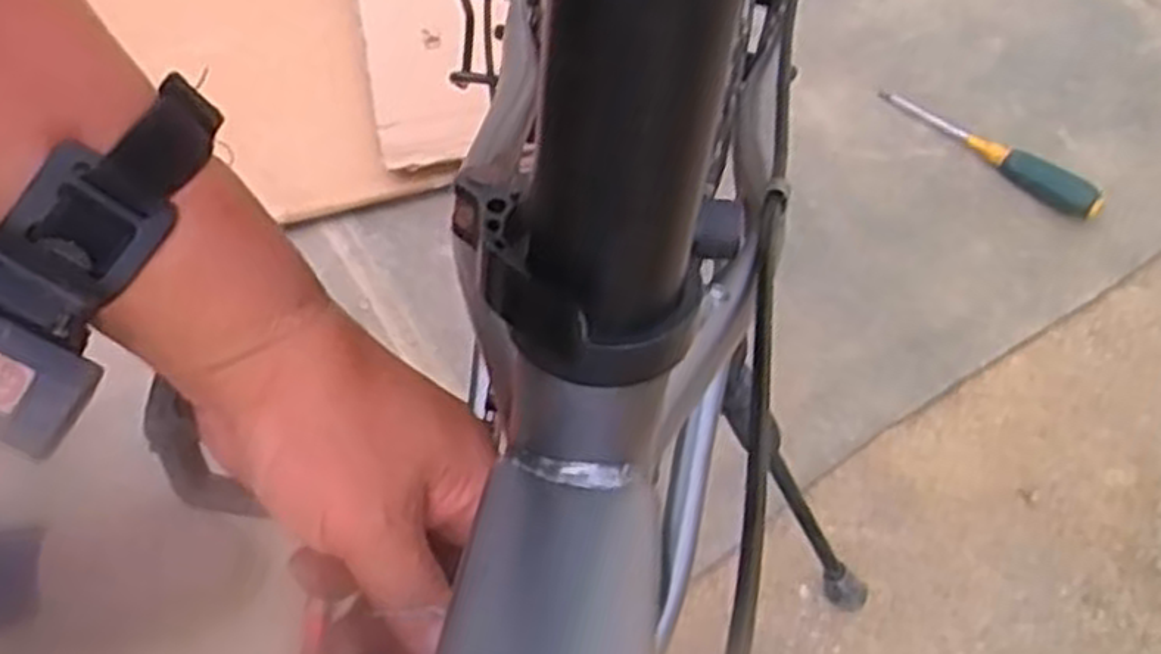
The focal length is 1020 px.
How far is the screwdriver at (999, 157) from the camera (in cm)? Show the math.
Edge pixels: (879, 95), (1101, 207)
True span parallel to the image plane ~ 22.7 cm
Span in the image = sqrt((1101 - 879)**2 + (207 - 95)**2) = 249 px
Distance = focal length * true span / span in the image = 1020 * 22.7 / 249 = 93.0 cm
